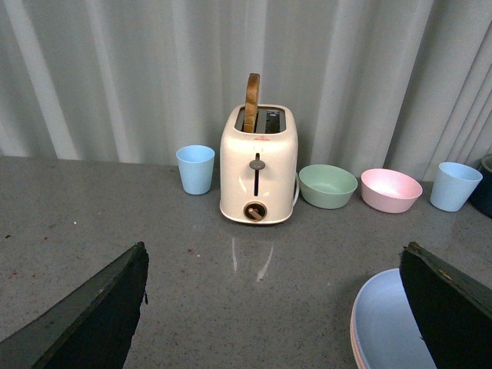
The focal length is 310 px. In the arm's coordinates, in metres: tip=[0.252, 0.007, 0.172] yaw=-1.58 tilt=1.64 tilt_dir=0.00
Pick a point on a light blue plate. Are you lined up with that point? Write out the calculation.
Light blue plate: pixel (374, 332)
Going straight down, the gripper lands: below the picture
Error right in the picture ≈ 0.157 m
Error up in the picture ≈ 0.177 m
Picture right, in the arm's axes = (cos(yaw), sin(yaw)) = (cos(-1.58), sin(-1.58)) = (-0.009, -1.000)
Picture up, in the arm's axes = (-sin(yaw), cos(yaw)) = (1.000, -0.009)
Move = error right * picture right + error up * picture up = 0.157 * (-0.009, -1.000) + 0.177 * (1.000, -0.009) = (0.176, -0.159) m
Goal = tip + move = (0.252, 0.007) + (0.176, -0.159) = (0.428, -0.152) m
Distance to move = sqrt(0.176^2 + (-0.159)^2) = 0.237 m
Lined up (within 0.02 m)? 0.237 >= 0.02, so no
